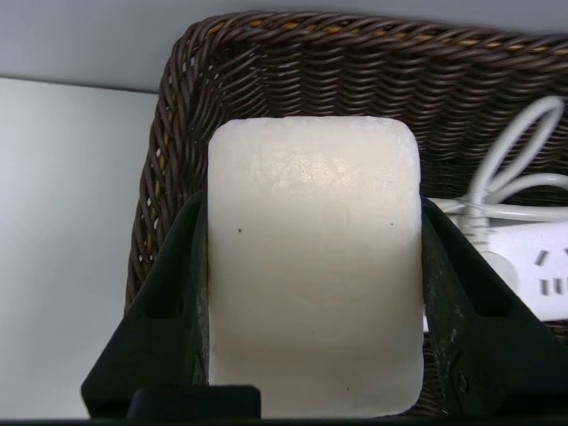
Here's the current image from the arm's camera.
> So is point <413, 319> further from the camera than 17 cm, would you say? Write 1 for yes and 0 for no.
0
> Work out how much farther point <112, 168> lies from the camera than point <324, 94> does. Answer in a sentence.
The extra depth of point <112, 168> over point <324, 94> is 7.1 cm.
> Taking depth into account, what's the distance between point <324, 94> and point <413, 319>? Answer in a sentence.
The direct distance between point <324, 94> and point <413, 319> works out to 14.0 cm.
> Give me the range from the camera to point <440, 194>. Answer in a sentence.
Seen from the camera, point <440, 194> lies at a depth of 25.4 cm.
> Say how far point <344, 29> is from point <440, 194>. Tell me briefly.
Straight-line distance, point <344, 29> to point <440, 194>: 13.4 cm.
